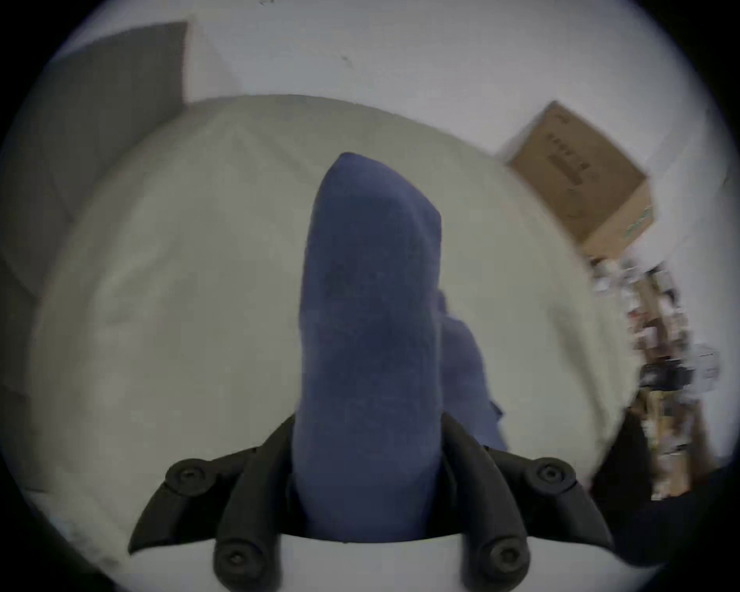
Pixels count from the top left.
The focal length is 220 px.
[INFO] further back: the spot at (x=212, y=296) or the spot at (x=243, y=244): The spot at (x=243, y=244).
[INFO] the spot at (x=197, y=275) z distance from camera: 18 centimeters.
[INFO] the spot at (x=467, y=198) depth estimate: 41 centimeters.
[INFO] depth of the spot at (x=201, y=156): 27 centimeters.
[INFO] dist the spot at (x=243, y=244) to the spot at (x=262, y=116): 46 centimeters.
